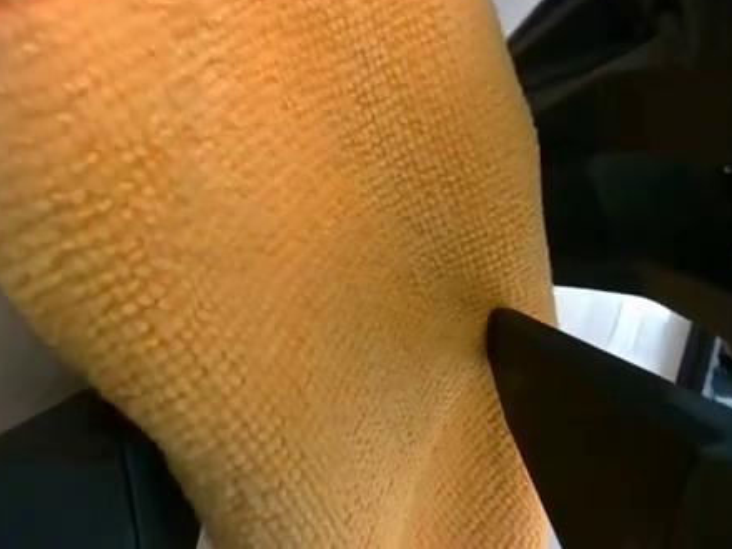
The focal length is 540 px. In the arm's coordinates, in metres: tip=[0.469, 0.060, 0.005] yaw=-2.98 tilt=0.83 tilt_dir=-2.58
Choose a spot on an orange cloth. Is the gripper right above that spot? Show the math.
Orange cloth: pixel (218, 133)
Going straight down, the gripper lands at: (356, 343)
Gap right in the image ≈ -0.038 m
Gap up in the image ≈ 0.037 m
Image right, in the arm's axes = (cos(yaw), sin(yaw)) = (cos(-2.98), sin(-2.98)) = (-0.987, -0.161)
Image up, in the arm's axes = (-sin(yaw), cos(yaw)) = (0.161, -0.987)
Move = gap right × image right + gap up × image up = -0.038 × (-0.987, -0.161) + 0.037 × (0.161, -0.987) = (0.043, -0.030) m
New position = tip + move = (0.469, 0.060) + (0.043, -0.030) = (0.512, 0.030) m
Distance to move = √(0.043² + (-0.030)²) = 0.052 m
Lined up (within 0.02 m)? 0.052 ≥ 0.02, so no
